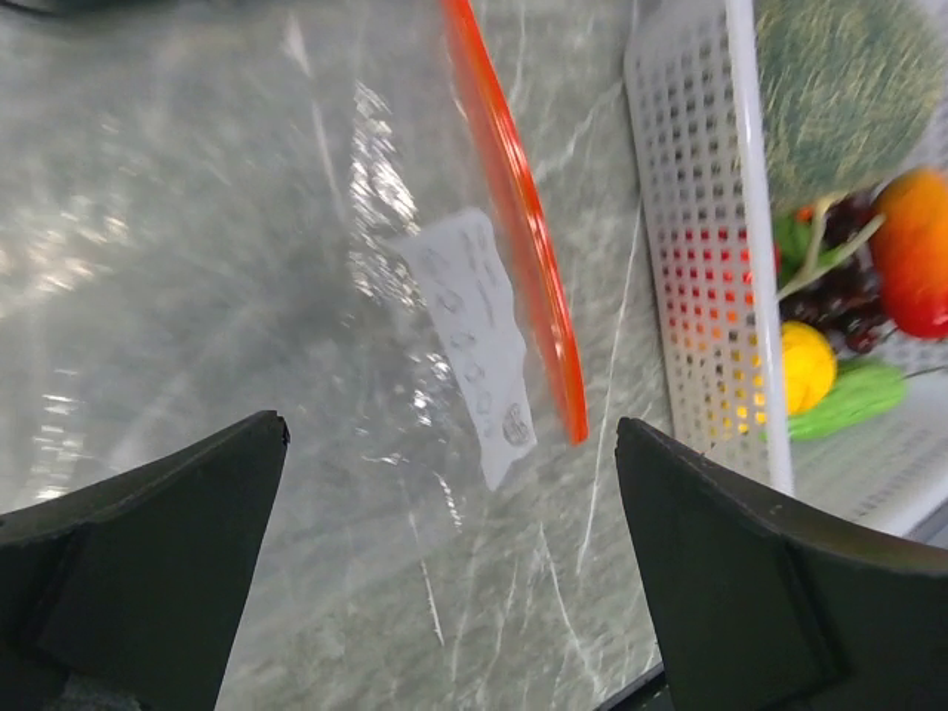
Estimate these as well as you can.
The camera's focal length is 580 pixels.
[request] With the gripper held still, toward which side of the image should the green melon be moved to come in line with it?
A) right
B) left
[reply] B
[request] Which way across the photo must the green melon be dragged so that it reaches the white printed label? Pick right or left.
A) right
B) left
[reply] B
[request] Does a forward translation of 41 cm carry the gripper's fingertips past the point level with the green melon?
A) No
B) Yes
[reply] B
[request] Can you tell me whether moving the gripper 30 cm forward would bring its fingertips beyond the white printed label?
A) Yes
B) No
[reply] A
